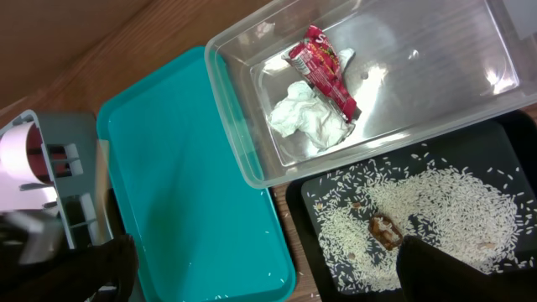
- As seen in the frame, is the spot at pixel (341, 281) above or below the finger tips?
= below
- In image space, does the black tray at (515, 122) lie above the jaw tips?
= yes
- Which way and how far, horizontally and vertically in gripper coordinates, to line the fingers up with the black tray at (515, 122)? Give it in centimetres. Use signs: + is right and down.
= (+26.6, +2.2)
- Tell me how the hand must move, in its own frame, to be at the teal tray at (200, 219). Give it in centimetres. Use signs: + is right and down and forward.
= (-11.3, +22.5, +29.5)
